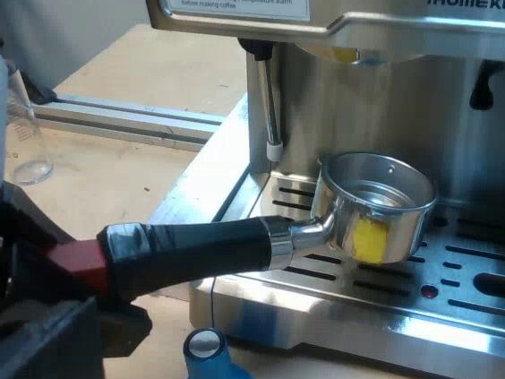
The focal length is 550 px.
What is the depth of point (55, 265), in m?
0.21
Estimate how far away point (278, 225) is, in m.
0.26
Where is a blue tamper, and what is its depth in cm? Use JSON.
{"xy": [210, 374], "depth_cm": 31.6}
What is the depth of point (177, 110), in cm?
59.1
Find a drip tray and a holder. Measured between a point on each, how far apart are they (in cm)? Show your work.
Drip tray: pixel (466, 280), depth ≈ 36.1 cm
Holder: pixel (372, 213), depth ≈ 25.8 cm
Offset in the image plane ≈ 8.9 cm
Depth offset = 36.1 - 25.8 = 10.3 cm
Distance = √(offset in the image plane² + depth offset²) = √(8.9² + 10.3²) = 13.6 cm
